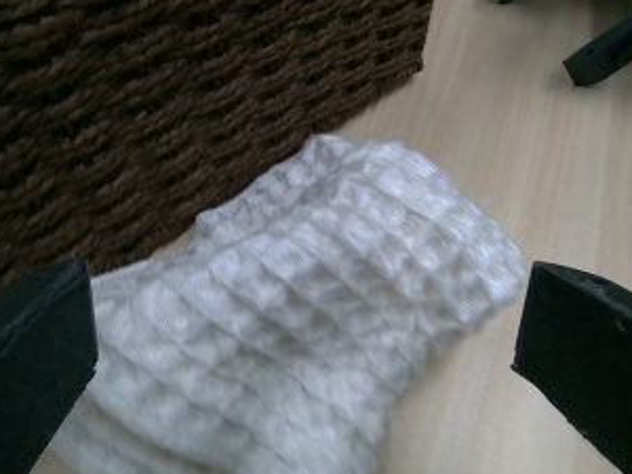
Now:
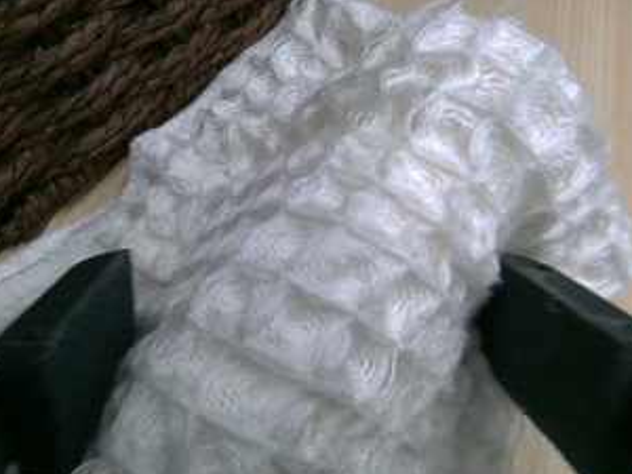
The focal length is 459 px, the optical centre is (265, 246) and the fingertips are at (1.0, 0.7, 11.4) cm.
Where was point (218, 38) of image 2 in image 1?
[261, 152]
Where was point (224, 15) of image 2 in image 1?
[266, 140]
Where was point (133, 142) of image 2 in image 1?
[198, 215]
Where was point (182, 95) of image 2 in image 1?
[237, 184]
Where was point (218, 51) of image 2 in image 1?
[261, 159]
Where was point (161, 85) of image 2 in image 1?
[225, 179]
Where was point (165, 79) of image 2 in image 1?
[228, 175]
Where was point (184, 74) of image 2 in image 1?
[239, 173]
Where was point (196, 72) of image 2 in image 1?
[248, 171]
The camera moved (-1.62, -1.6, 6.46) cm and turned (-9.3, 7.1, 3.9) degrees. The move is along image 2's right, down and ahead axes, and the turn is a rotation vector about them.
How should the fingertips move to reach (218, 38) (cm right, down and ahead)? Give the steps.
Same point in image 1: (261, 152)
Lens distortion: small
Without the rotation = (261, 152) rotated by (9.3, -7.1, -3.9) degrees = (193, 72)
Shift in y = 72 - 38 = 34 px
Pixels from centre = 72 - 246 = -174 px
Depth = (focal length * move down - pixels from centre * move ahead) / shift = (459 * (-1.6) - (-174) * 6.46) / 34 = (-734.4 - (-1124.04)) / 34 = 389.64 / 34 = 11.5 cm
Right of the camera = (x - centre x) * depth / focal length = (218 - 265) * 11.5 / 459 = -1.2 cm
Down from the camera = (y - centre y) * depth / focal length = (38 - 246) * 11.5 / 459 = -5.2 cm
From the fingertips = (right, down, depth) - fingertips = (-1.2, -5.2, 11.5) - (1.0, 0.7, 11.4) = (-2.2, -5.9, 0.1) cm
Is that point where the fingertips would close? no
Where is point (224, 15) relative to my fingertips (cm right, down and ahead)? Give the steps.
Same point in image 1: (266, 140)
Lens distortion: small
Without the rotation = (266, 140) rotated by (9.3, -7.1, -3.9) degrees = (197, 59)
Shift in y = 59 - 15 = 44 px
Pixels from centre = 59 - 246 = -187 px
Depth = (focal length * move down - pixels from centre * move ahead) / shift = (459 * (-1.6) - (-187) * 6.46) / 44 = (-734.4 - (-1208.02)) / 44 = 473.62 / 44 = 10.8 cm
Right of the camera = (x - centre x) * depth / focal length = (224 - 265) * 10.8 / 459 = -1.0 cm
Down from the camera = (y - centre y) * depth / focal length = (15 - 246) * 10.8 / 459 = -5.4 cm
From the fingertips = (right, down, depth) - fingertips = (-1.0, -5.4, 10.8) - (1.0, 0.7, 11.4) = (-2.0, -6.1, -0.6) cm
Is that point where the fingertips would close? no
